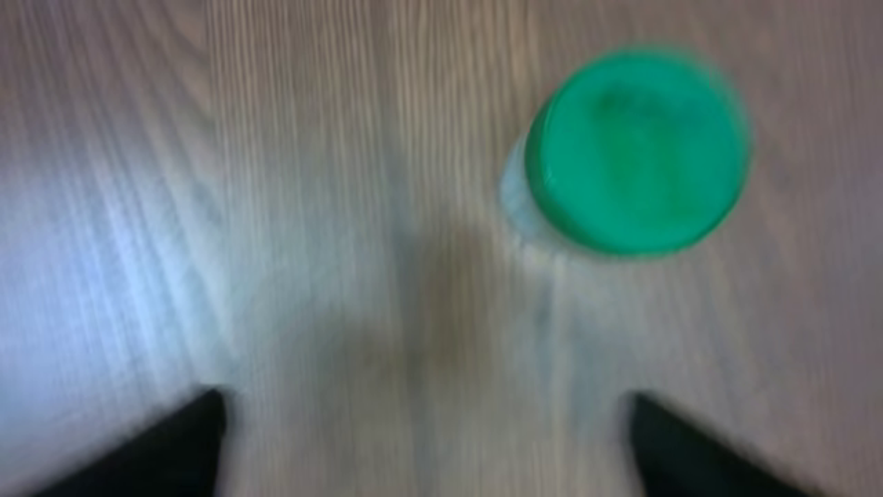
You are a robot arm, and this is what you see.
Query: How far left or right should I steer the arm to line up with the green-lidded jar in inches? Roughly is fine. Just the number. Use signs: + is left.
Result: -2
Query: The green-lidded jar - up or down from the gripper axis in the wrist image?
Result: up
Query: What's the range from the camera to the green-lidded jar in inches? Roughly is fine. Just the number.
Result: 5
